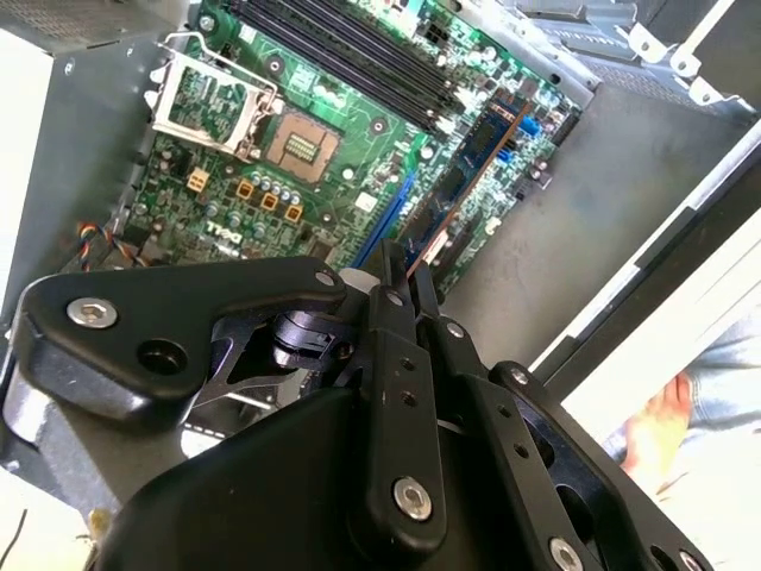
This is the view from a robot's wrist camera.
Prompt: Could a parallel gripper set to 2 cm close around the processor chip at (302, 148)?
A) Yes
B) No
Response: B)

